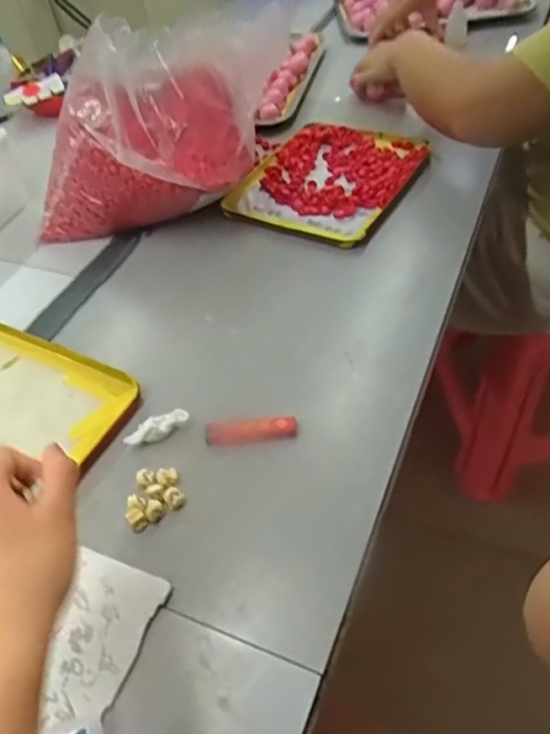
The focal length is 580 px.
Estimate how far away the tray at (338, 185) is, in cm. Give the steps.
Edges: (221, 205), (429, 147)
Real size ≈ 28.6 cm
Size in pixels = √((429 - 221)² + (205 - 147)²) = 216 px
Depth = focal length × real size / size in pixels = 580 × 28.6 / 216 = 76.8 cm
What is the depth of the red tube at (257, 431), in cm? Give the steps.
Edges: (205, 435), (297, 427)
Real size ≈ 8.2 cm
Size in pixels = √((297 - 205)² + (435 - 427)²) = 92 px
Depth = focal length × real size / size in pixels = 580 × 8.2 / 92 = 51.7 cm
